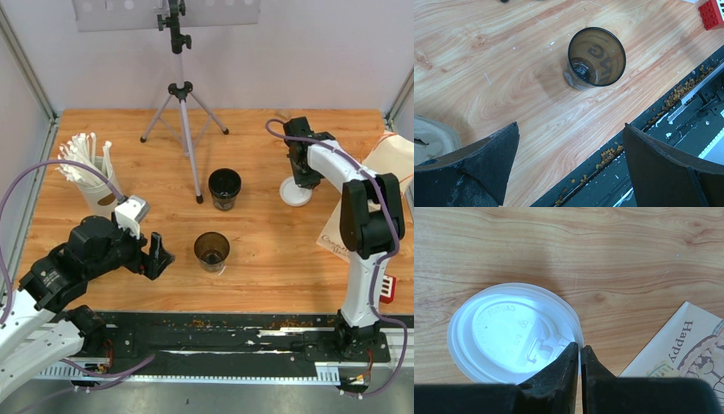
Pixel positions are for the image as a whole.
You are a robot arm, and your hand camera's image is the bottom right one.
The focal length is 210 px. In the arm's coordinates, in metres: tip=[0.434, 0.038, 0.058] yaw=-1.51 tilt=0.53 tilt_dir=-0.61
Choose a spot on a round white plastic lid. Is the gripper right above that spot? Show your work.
Round white plastic lid: pixel (506, 338)
Spot straight below the gripper: (575, 339)
Gap right in the image ≈ -0.051 m
Gap up in the image ≈ -0.001 m
Image right, in the arm's axes = (cos(yaw), sin(yaw)) = (cos(-1.51), sin(-1.51)) = (0.061, -0.998)
Image up, in the arm's axes = (-sin(yaw), cos(yaw)) = (0.998, 0.061)
Move = gap right × image right + gap up × image up = -0.051 × (0.061, -0.998) + (-0.001) × (0.998, 0.061) = (-0.004, 0.051) m
New position = tip + move = (0.434, 0.038) + (-0.004, 0.051) = (0.430, 0.089) m
Distance to move = √((-0.004)² + 0.051²) = 0.051 m
Lined up (within 0.02 m)? 0.051 ≥ 0.02, so no
